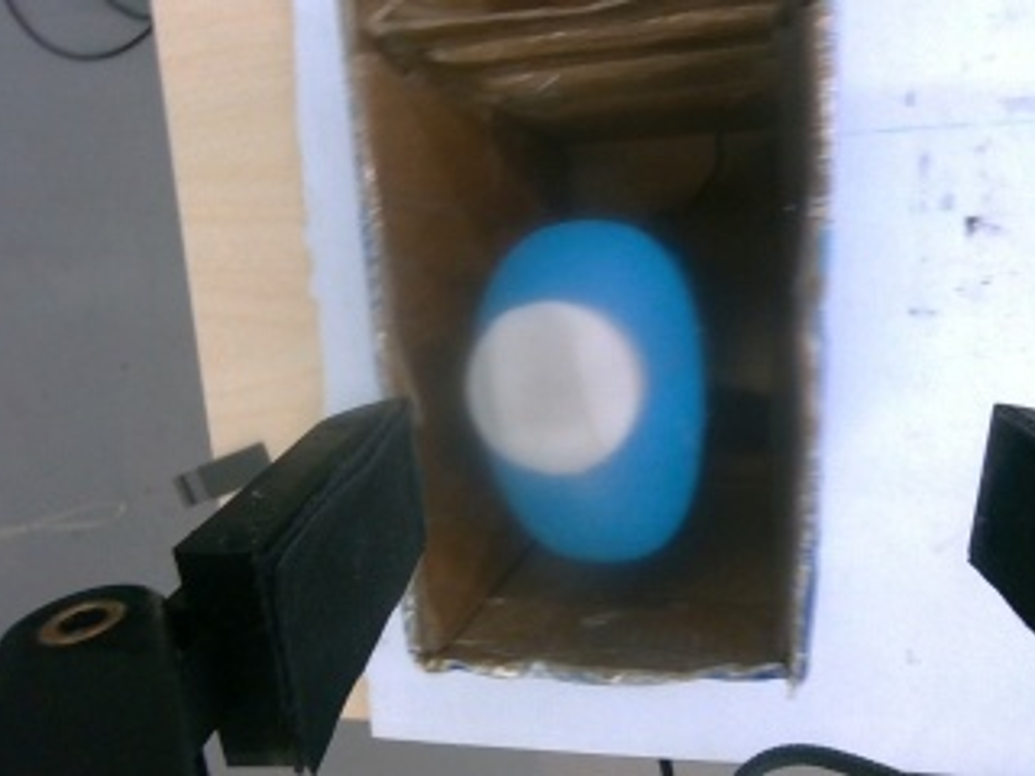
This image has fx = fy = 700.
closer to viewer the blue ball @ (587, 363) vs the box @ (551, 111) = blue ball
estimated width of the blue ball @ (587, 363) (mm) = 50
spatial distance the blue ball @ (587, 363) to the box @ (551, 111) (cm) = 15
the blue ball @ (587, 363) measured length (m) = 0.07
